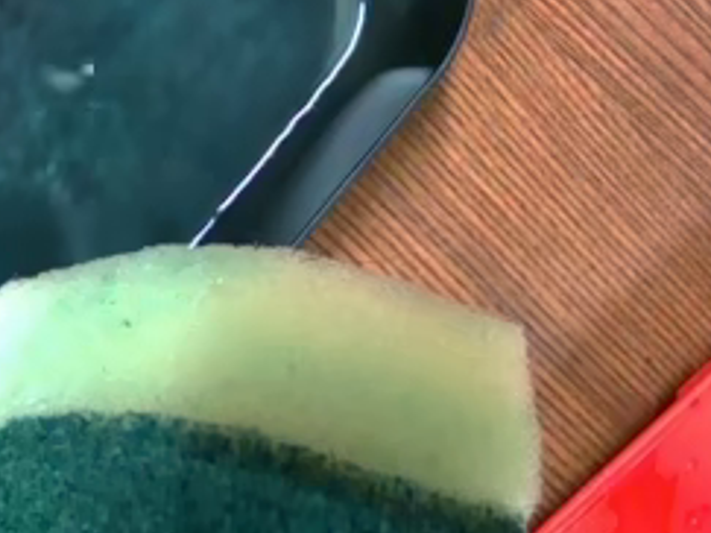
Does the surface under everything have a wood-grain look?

Yes, it has a brown, streaky wood-grain look.

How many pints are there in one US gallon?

Eight pints

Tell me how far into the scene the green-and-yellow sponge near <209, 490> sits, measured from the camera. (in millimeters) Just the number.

72

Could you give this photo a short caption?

Two-tone sponge beside a dark container

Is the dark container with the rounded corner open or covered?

Open at the top

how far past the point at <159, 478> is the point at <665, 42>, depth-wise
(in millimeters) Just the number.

155

